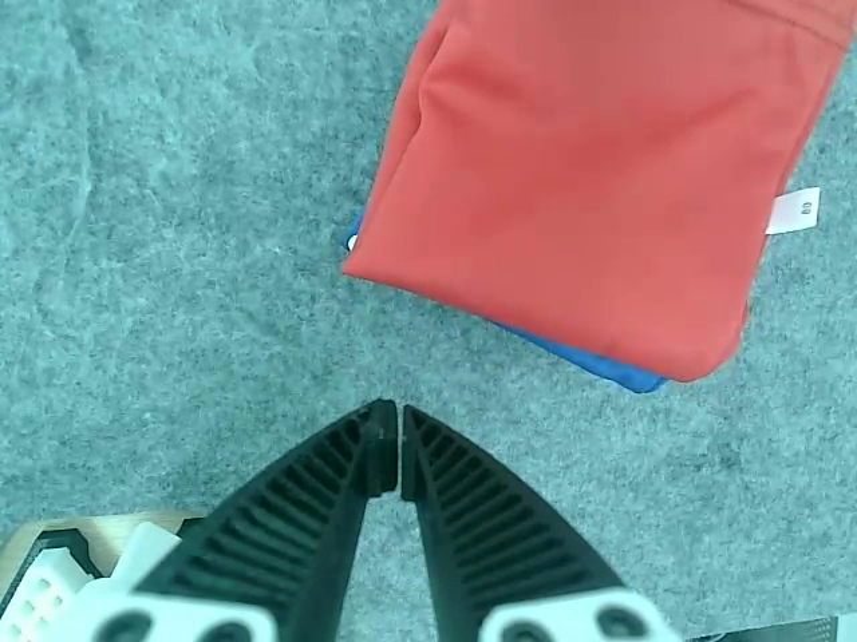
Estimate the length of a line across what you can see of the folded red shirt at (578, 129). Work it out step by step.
Real size ≈ 14.0 cm
Edge pixels: (407, 71), (776, 197)
Size in the image = √((776 - 407)² + (197 - 71)²) = 390 px
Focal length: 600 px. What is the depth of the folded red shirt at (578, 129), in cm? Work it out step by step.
Depth = focal length × real size / size in the image = 600 × 14.0 / 390 = 21.5 cm
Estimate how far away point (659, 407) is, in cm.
30.4
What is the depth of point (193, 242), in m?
0.243
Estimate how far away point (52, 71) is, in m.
0.223
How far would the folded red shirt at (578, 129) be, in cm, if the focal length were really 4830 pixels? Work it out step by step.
Depth = focal length × real size / size in the image = 4830 × 14.0 / 390 = 173.4 cm
